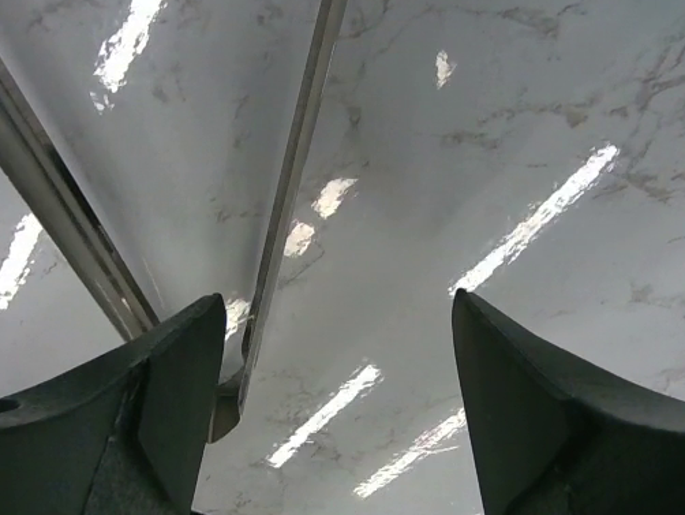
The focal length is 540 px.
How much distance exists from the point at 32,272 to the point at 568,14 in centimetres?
17.3

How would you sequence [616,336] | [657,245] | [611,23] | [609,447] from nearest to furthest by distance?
[609,447]
[611,23]
[657,245]
[616,336]

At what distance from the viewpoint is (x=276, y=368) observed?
7.86 inches

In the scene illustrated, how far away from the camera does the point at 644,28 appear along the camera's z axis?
0.134 meters

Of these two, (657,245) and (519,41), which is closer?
(519,41)

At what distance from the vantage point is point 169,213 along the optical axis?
15.9 cm

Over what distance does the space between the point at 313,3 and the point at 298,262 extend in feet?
0.255

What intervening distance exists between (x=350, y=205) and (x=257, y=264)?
36 millimetres

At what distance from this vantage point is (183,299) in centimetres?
17.8

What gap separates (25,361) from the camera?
7.52 inches

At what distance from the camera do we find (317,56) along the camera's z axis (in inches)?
5.28

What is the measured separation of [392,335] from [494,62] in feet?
0.324

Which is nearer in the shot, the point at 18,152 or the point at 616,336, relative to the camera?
the point at 18,152

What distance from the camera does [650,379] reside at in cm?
21.5

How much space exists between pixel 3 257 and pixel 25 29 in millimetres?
73

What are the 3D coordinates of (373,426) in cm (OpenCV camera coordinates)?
(1.3, 7.0, 22.3)

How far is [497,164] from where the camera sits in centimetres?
15.5

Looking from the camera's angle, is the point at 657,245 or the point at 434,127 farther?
the point at 657,245

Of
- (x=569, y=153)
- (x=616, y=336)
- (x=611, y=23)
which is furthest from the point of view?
(x=616, y=336)

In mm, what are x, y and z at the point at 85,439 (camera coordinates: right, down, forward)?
(-34, 24, 70)

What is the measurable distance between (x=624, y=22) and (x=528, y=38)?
24 mm

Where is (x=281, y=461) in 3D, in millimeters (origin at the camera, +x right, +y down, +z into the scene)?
(-26, 88, 233)

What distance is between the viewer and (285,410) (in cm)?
21.4
